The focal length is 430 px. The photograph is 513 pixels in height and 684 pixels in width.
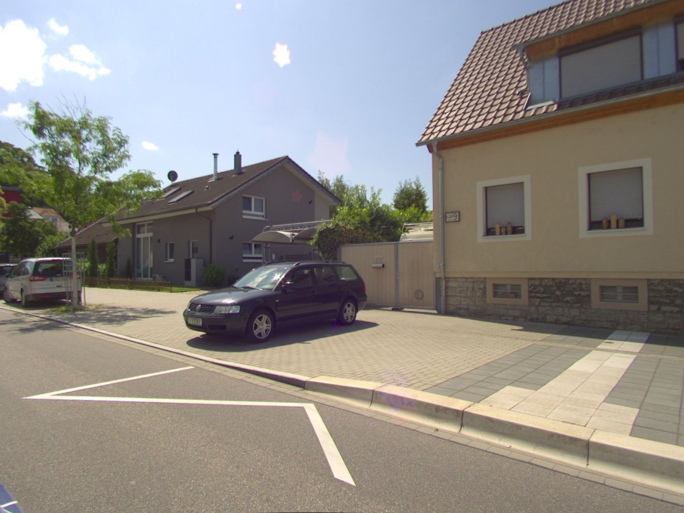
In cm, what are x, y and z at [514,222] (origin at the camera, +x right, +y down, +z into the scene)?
(442, -84, 1130)

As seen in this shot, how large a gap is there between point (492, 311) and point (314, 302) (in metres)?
5.20

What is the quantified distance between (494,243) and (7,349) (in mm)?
11123

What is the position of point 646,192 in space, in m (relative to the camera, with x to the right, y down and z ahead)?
(6.55, -1.36, 9.71)

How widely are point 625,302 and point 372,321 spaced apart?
5.96 meters

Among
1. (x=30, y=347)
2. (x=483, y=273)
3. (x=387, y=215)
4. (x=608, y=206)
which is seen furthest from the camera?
(x=387, y=215)

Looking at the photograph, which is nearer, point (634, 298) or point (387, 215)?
point (634, 298)

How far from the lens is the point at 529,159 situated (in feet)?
35.8

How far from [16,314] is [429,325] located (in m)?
13.7

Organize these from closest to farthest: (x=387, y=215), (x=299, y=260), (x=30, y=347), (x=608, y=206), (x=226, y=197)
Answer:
(x=30, y=347), (x=608, y=206), (x=387, y=215), (x=226, y=197), (x=299, y=260)

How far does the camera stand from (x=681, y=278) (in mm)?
9115

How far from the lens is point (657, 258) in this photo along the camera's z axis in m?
9.35

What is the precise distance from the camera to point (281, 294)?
8.42 metres

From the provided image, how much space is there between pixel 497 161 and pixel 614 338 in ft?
15.8

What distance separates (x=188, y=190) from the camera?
3284 centimetres

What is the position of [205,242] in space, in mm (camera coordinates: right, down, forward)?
(-8070, -788, 24620)

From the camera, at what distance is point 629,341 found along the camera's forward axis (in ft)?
30.3

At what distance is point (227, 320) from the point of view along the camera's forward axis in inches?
288

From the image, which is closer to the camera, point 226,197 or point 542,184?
point 542,184

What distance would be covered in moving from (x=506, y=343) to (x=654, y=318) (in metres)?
3.23

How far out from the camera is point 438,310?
489 inches

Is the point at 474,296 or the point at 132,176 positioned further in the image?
the point at 132,176

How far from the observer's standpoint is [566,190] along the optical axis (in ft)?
34.2
